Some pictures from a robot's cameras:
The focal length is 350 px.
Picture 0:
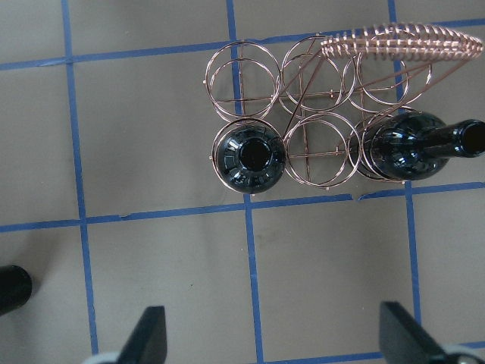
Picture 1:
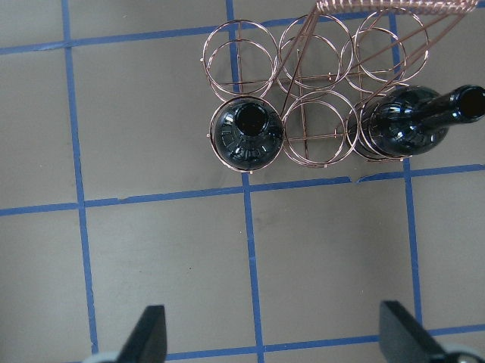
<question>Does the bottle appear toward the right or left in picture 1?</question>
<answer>Right.</answer>
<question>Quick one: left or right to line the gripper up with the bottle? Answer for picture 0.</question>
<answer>Right.</answer>
